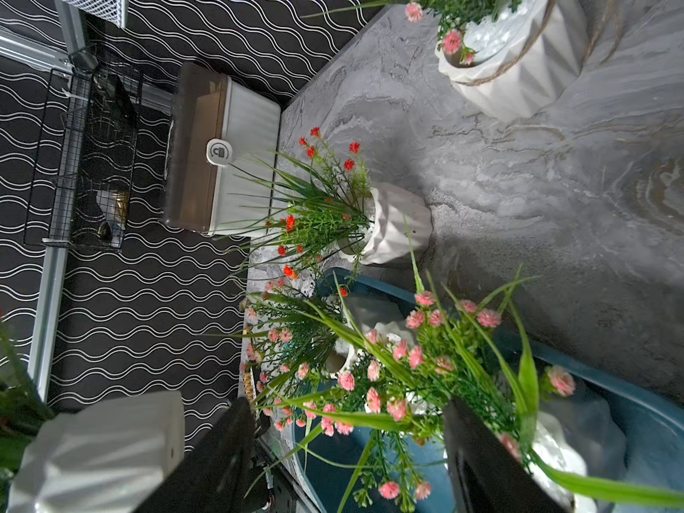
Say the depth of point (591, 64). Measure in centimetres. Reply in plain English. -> Point (591, 64) sits 21.4cm from the camera.
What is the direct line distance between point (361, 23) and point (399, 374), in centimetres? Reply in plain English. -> Measured in 3D, the distance from point (361, 23) to point (399, 374) is 53.8cm.
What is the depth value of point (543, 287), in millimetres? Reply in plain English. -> Relative to the camera, point (543, 287) sits at a depth of 228mm.
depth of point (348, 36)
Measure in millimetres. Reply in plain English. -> From the viewpoint of this photo, point (348, 36) is 509mm away.
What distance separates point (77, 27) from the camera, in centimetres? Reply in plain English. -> From the viewpoint of this photo, point (77, 27) is 52.6cm away.
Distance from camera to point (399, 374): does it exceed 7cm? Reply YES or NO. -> YES
